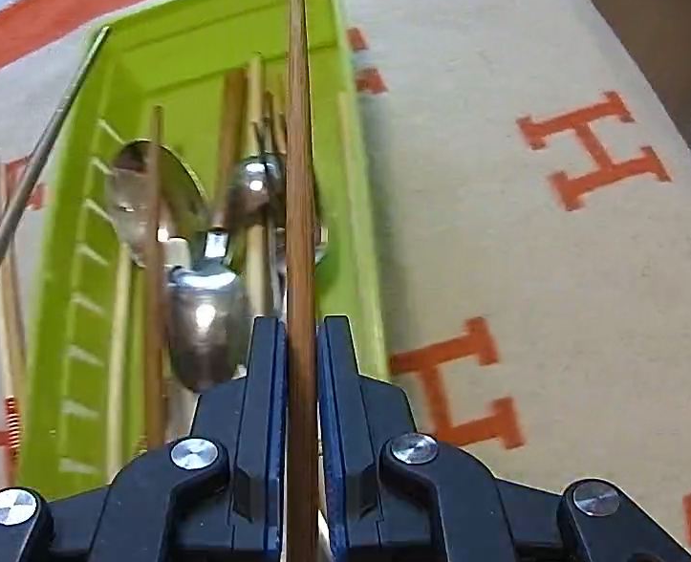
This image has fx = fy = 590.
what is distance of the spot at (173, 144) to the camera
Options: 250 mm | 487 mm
250 mm
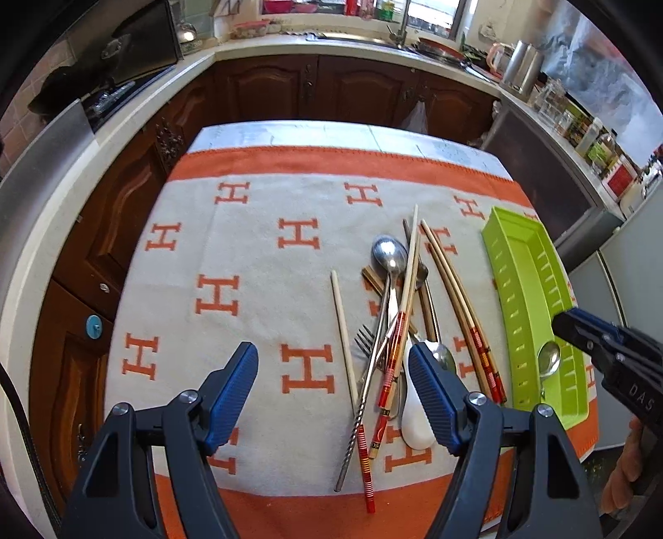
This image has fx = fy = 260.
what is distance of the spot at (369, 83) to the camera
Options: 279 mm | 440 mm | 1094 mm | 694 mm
694 mm
